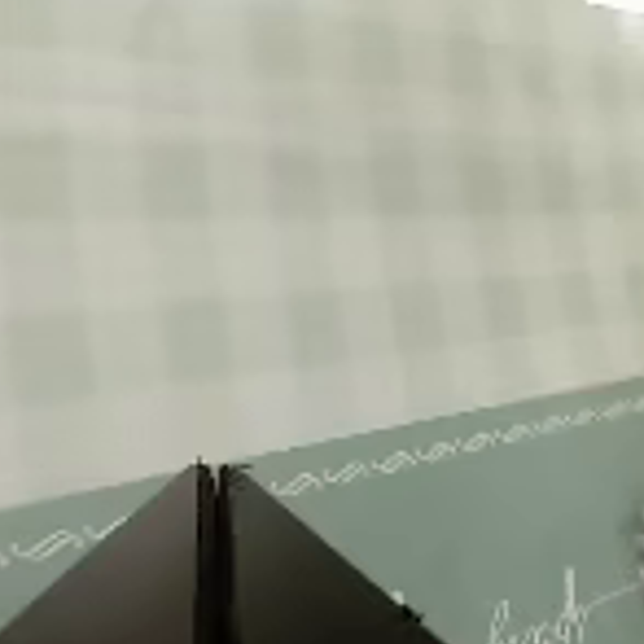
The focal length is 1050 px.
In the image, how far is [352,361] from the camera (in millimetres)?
561

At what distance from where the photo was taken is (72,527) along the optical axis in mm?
438

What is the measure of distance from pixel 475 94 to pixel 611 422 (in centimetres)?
22.9

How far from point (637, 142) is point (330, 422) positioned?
0.38 metres

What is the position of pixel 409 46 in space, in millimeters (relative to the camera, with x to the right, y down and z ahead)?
(52, -165, 640)

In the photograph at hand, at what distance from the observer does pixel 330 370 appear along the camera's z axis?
1.804 ft

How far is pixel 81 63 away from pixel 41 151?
0.05 meters

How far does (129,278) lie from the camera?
0.48 m

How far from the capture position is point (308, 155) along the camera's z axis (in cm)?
56.9

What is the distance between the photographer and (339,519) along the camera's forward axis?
0.53 meters

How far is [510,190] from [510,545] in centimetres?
22.1

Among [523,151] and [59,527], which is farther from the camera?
[523,151]

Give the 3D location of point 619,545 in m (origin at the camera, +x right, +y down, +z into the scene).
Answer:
(0.187, 0.141, 0.678)

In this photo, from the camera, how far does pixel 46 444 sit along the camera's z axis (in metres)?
0.44

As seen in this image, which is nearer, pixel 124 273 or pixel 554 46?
pixel 124 273

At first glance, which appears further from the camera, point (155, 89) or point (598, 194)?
point (598, 194)

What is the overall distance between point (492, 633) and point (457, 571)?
0.137 ft

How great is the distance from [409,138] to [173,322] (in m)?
0.21

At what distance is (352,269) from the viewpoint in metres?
0.57

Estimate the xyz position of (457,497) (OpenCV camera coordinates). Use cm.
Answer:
(7.5, 9.8, 59.3)

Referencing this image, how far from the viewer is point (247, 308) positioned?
52.1 cm
